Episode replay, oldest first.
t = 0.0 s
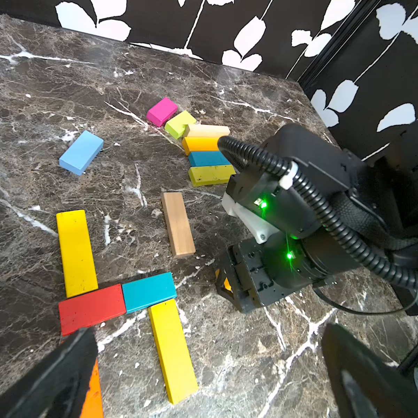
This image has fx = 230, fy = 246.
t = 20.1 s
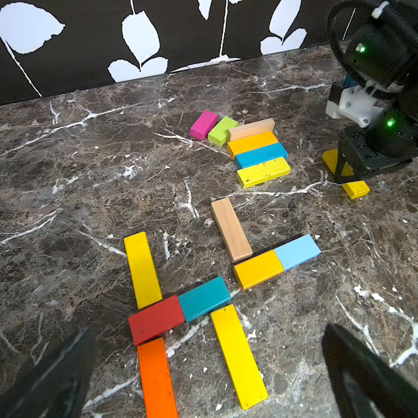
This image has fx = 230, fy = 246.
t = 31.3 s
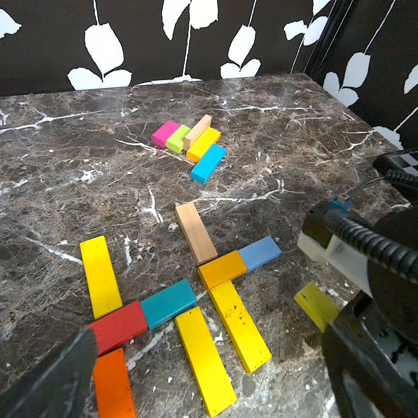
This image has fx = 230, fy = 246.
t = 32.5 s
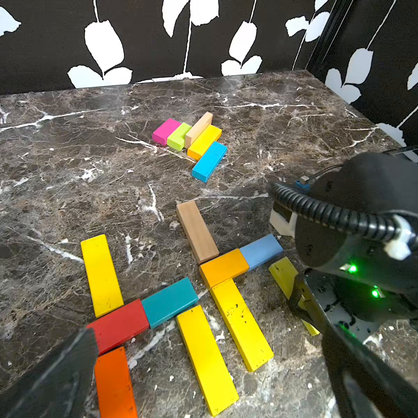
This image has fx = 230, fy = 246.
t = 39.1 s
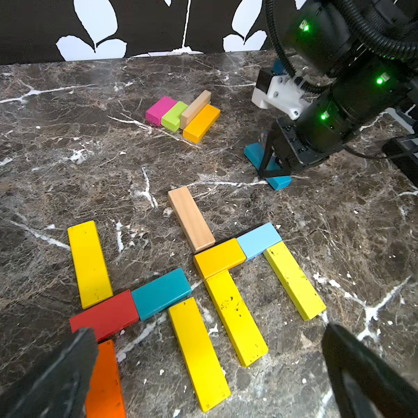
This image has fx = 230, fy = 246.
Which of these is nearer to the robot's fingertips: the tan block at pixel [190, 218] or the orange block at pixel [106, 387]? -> orange block
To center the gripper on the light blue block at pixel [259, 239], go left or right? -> right
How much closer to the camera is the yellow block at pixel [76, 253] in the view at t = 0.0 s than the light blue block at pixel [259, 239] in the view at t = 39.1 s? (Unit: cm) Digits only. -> 5.5
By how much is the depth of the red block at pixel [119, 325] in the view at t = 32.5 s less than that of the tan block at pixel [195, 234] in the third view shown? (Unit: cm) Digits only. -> 8.5
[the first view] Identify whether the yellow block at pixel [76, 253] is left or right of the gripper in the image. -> left
